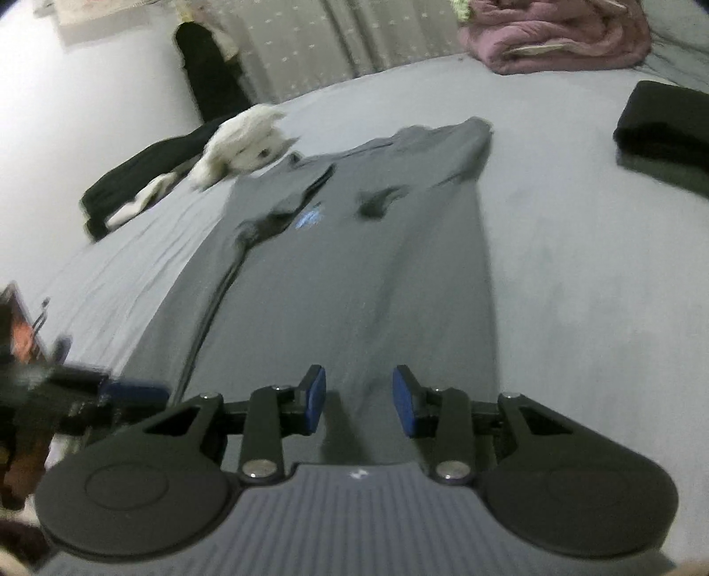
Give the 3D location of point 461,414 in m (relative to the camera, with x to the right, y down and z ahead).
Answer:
(0.028, 0.032, 0.079)

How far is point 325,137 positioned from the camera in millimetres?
566

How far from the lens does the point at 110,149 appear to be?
143.7 cm

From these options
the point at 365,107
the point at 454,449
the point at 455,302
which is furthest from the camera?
the point at 365,107

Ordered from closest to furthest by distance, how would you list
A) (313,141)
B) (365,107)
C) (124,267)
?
1. (124,267)
2. (313,141)
3. (365,107)

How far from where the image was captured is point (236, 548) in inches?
1.40

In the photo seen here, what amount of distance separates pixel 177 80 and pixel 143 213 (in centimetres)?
193.8

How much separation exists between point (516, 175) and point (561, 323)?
0.570ft

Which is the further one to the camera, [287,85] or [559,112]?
[287,85]

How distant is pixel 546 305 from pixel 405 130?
1.131 ft

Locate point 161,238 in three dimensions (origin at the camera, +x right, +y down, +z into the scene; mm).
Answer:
(-339, -96, 498)

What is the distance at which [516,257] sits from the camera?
0.194 meters

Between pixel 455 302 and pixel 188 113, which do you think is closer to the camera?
pixel 455 302

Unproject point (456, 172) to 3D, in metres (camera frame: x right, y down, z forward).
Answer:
(0.091, -0.109, 0.275)

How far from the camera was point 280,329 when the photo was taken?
0.728 ft

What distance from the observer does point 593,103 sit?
1.129 ft

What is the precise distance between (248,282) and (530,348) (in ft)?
0.754

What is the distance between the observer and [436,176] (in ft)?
0.915

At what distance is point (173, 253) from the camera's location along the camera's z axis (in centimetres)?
41.8

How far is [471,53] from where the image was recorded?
86.1cm

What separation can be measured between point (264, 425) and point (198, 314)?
0.226 meters

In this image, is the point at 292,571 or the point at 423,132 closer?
the point at 292,571
